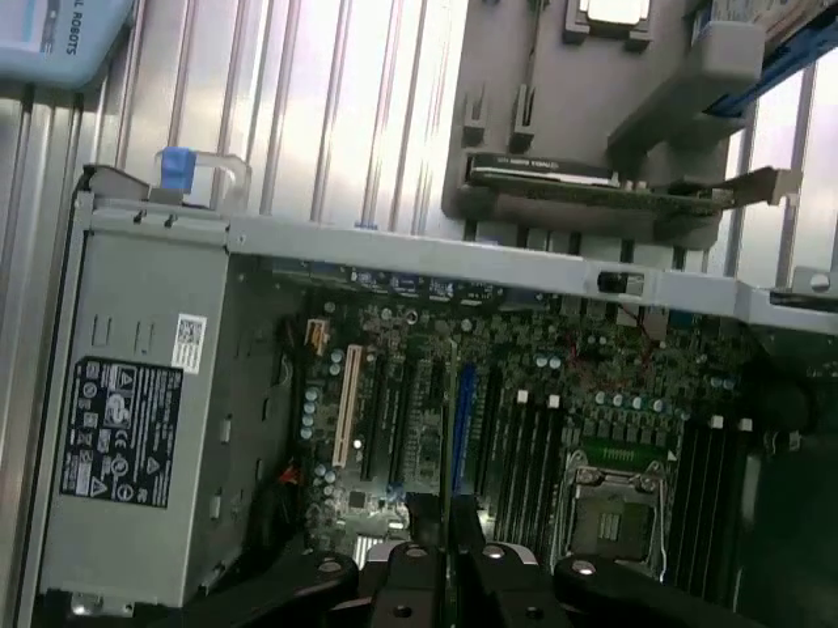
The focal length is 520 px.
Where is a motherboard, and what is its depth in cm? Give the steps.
Location: (554, 402)
Edges: (300, 411), (681, 451)
Apparent size = √((681 − 300)² + (451 − 411)²) = 383 px
True size ≈ 27.7 cm
Depth = focal length × true size ÷ apparent size = 520 × 27.7 ÷ 383 = 37.6 cm
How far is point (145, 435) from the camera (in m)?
0.231
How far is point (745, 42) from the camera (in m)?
0.246
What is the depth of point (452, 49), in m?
0.394
